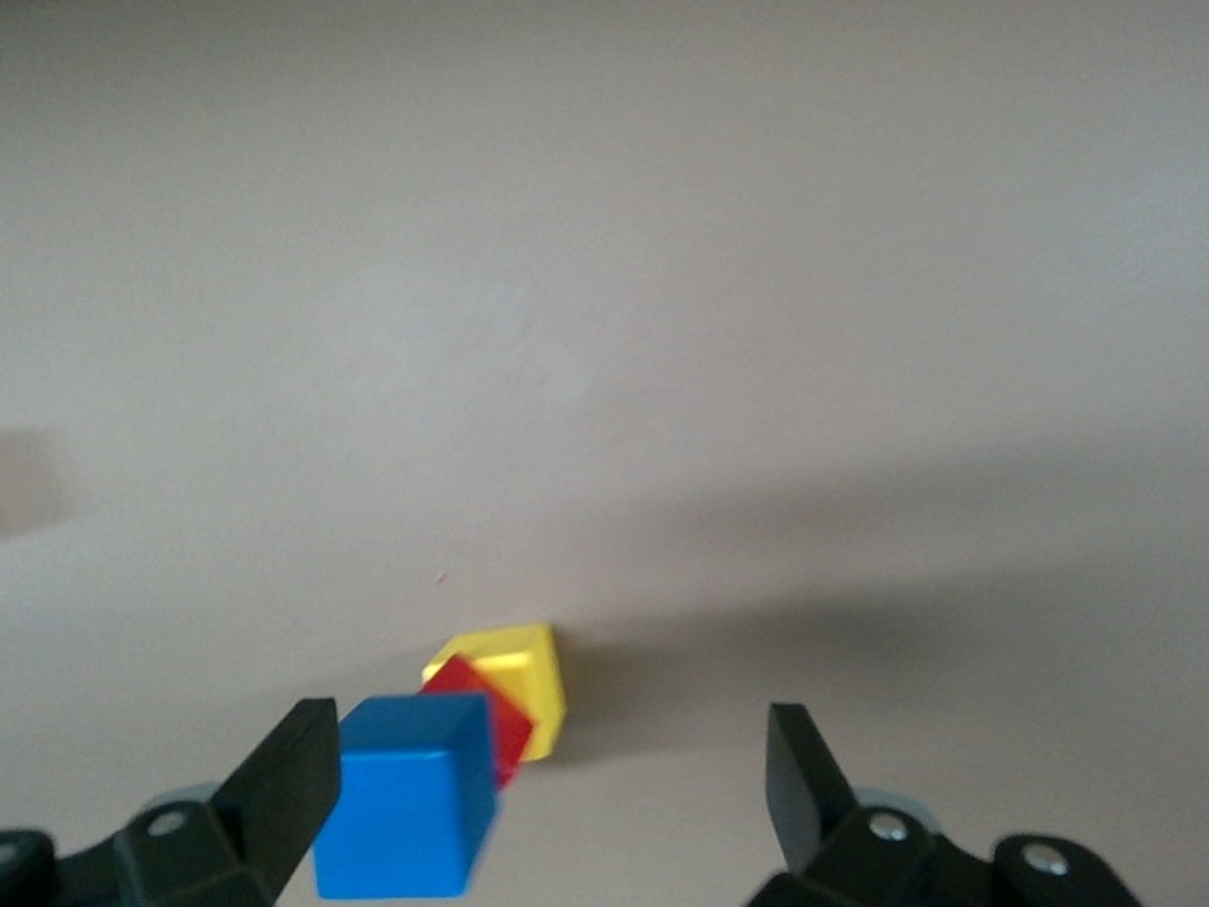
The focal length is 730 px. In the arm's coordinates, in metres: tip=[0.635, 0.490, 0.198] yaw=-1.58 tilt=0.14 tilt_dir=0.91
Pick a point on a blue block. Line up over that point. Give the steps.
Blue block: at (412, 813)
Where the gripper would land: (630, 564)
Error right in the picture ≈ -0.054 m
Error up in the picture ≈ -0.049 m
Picture right, in the arm's axes = (cos(yaw), sin(yaw)) = (cos(-1.58), sin(-1.58)) = (-0.009, -1.000)
Picture up, in the arm's axes = (-sin(yaw), cos(yaw)) = (1.000, -0.009)
Move = error right × picture right + error up × picture up = -0.054 × (-0.009, -1.000) + (-0.049) × (1.000, -0.009) = (-0.049, 0.054) m
Target = tip + move = (0.635, 0.490) + (-0.049, 0.054) = (0.586, 0.544) m
Distance to move = √((-0.049)² + 0.054²) = 0.073 m
Lined up before moving (within 0.02 m)? 0.073 ≥ 0.02, so no
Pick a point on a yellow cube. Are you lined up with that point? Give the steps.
Yellow cube: at (514, 656)
Where the gripper would land: (630, 564)
Error right in the picture ≈ -0.047 m
Error up in the picture ≈ -0.033 m
Picture right, in the arm's axes = (cos(yaw), sin(yaw)) = (cos(-1.58), sin(-1.58)) = (-0.009, -1.000)
Picture up, in the arm's axes = (-sin(yaw), cos(yaw)) = (1.000, -0.009)
Move = error right × picture right + error up × picture up = -0.047 × (-0.009, -1.000) + (-0.033) × (1.000, -0.009) = (-0.033, 0.047) m
Target = tip + move = (0.635, 0.490) + (-0.033, 0.047) = (0.602, 0.537) m
Distance to move = √((-0.033)² + 0.047²) = 0.057 m
Lined up (within 0.02 m)? 0.057 ≥ 0.02, so no
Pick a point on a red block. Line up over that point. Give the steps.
Red block: at (456, 679)
Where the gripper would land: (630, 564)
Error right in the picture ≈ -0.066 m
Error up in the picture ≈ -0.036 m
Picture right, in the arm's axes = (cos(yaw), sin(yaw)) = (cos(-1.58), sin(-1.58)) = (-0.009, -1.000)
Picture up, in the arm's axes = (-sin(yaw), cos(yaw)) = (1.000, -0.009)
Move = error right × picture right + error up × picture up = -0.066 × (-0.009, -1.000) + (-0.036) × (1.000, -0.009) = (-0.035, 0.066) m
Target = tip + move = (0.635, 0.490) + (-0.035, 0.066) = (0.600, 0.556) m
Distance to move = √((-0.035)² + 0.066²) = 0.075 m
Lined up before moving (within 0.02 m)? 0.075 ≥ 0.02, so no
